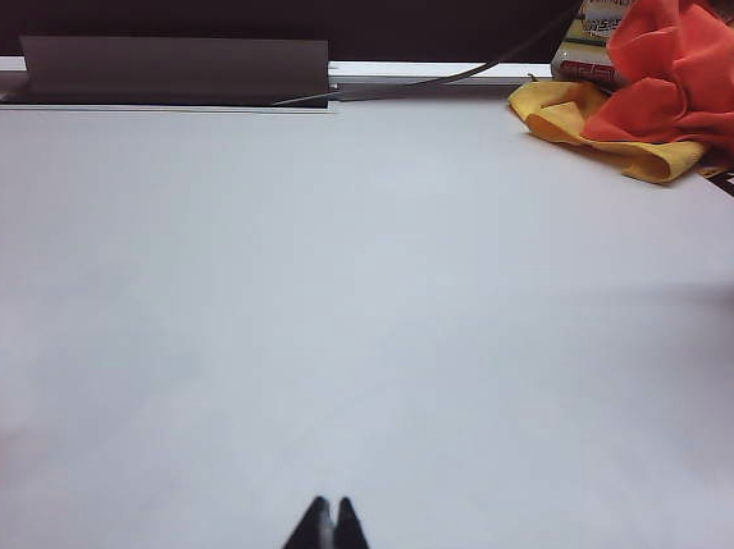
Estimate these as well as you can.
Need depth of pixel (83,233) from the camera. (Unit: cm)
43 cm

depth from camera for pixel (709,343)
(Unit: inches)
13 in

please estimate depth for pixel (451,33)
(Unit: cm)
75 cm

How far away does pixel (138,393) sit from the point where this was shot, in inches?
12 in

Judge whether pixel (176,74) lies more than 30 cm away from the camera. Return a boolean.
true

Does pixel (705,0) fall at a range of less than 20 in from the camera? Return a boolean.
false

